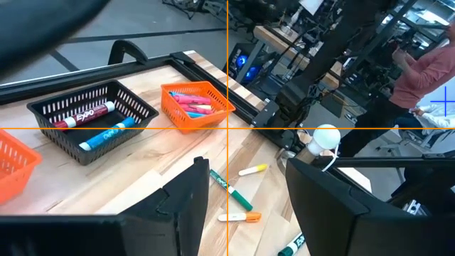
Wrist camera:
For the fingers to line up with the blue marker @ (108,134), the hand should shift 208 mm to the left.
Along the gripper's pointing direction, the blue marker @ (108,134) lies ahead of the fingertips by 252 mm.
